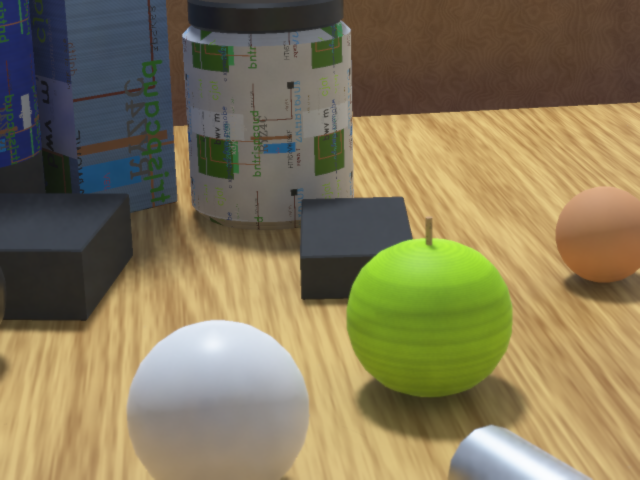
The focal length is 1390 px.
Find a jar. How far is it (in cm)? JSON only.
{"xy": [267, 109], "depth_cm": 68.8}
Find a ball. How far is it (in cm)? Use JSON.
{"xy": [600, 234], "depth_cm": 59.9}
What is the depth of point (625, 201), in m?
0.605
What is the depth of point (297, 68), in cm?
68.5
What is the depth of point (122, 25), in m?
0.720
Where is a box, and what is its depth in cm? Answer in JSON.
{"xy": [346, 240], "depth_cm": 62.5}
